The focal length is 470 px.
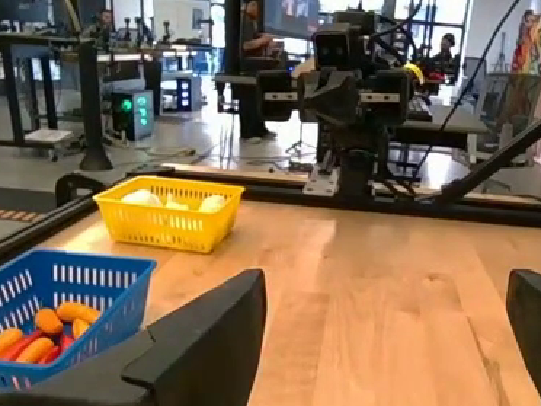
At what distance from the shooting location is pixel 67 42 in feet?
12.540

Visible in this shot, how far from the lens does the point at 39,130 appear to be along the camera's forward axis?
4318mm

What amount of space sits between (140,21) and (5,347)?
442.1cm

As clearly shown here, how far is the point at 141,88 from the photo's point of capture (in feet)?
15.514

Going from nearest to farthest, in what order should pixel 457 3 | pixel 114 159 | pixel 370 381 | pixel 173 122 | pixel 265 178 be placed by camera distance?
pixel 370 381 → pixel 265 178 → pixel 457 3 → pixel 114 159 → pixel 173 122

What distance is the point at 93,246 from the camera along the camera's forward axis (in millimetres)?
589

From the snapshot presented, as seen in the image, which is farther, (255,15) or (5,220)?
(5,220)

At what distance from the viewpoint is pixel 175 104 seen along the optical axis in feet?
17.072

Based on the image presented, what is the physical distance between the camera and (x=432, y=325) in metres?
0.432

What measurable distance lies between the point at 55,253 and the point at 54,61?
428.5 centimetres

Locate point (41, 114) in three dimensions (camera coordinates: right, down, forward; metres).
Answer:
(-1.958, -0.767, 4.459)

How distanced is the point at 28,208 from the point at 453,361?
3.084 meters

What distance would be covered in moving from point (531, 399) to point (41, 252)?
1.386 ft

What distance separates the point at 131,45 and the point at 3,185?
1.669 metres

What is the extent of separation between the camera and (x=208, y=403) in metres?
0.076

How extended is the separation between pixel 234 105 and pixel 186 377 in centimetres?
143.1

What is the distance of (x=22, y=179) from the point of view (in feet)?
11.675

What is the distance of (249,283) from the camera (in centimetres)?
9.8

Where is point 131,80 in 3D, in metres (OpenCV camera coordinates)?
(-1.273, -1.142, 4.700)

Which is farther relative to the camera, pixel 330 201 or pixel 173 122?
pixel 173 122

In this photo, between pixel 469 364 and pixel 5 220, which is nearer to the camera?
pixel 469 364

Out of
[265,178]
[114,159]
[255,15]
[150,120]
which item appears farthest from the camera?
[150,120]

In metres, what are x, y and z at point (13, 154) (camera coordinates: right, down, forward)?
(-2.053, -0.385, 4.190)
